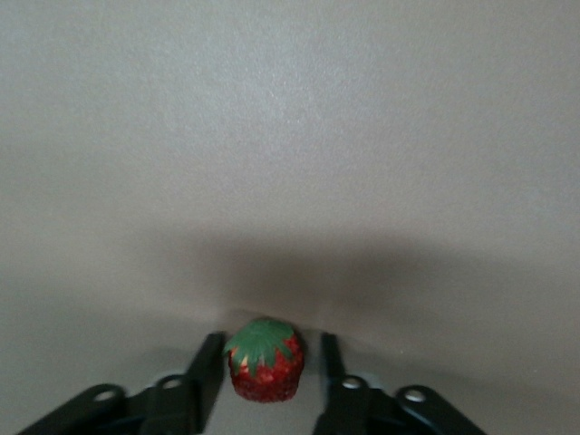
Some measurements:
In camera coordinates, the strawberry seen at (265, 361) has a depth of 14 cm.
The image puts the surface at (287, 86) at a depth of 14 cm.
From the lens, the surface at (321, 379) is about 15 cm away.
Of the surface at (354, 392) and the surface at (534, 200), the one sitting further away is the surface at (534, 200).
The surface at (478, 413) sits 16 cm from the camera.
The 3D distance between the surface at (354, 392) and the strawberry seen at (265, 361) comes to 4 cm.
